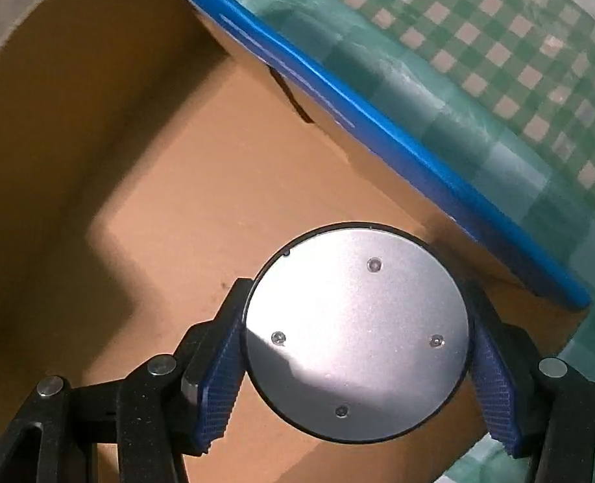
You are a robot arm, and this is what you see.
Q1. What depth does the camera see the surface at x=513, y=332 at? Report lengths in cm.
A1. about 8.5 centimetres

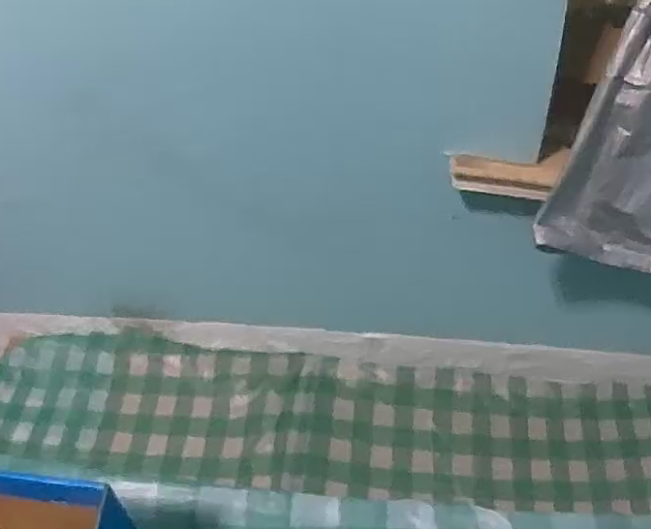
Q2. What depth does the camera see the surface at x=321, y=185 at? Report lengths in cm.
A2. about 76.0 centimetres

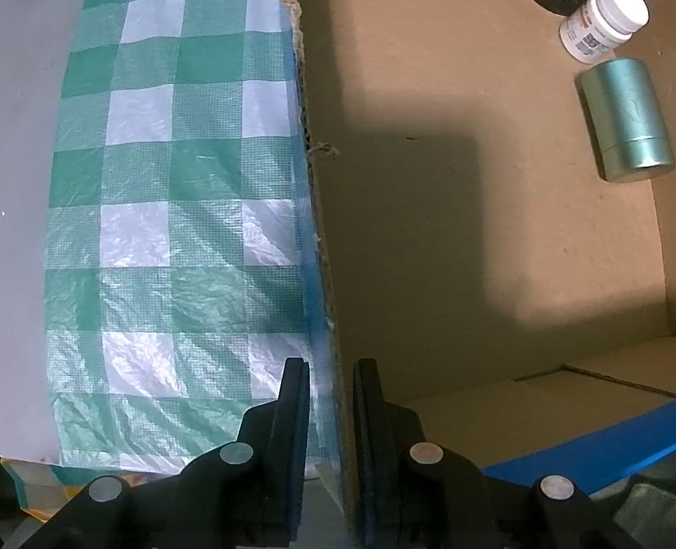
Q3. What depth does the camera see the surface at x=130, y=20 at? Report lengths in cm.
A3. about 18.3 centimetres

